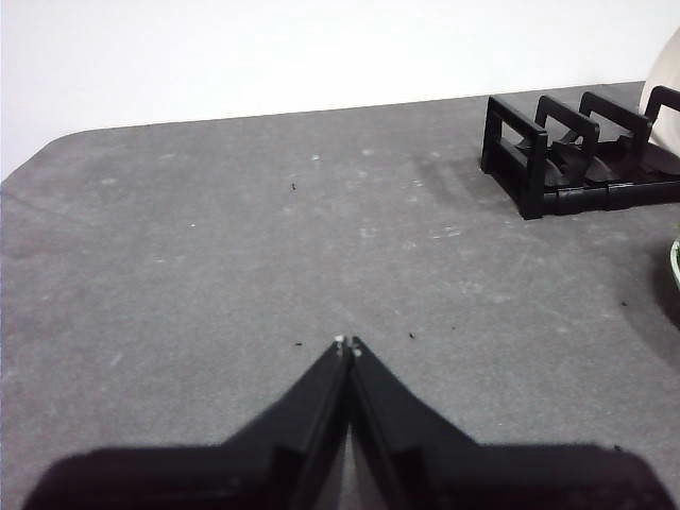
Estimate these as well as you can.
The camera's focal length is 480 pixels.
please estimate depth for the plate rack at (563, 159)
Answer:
462 millimetres
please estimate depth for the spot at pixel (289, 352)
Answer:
306 millimetres
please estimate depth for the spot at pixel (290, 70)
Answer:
721 millimetres
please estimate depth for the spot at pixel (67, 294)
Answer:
372 millimetres
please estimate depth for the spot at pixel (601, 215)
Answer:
430 millimetres
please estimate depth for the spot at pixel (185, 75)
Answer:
705 millimetres
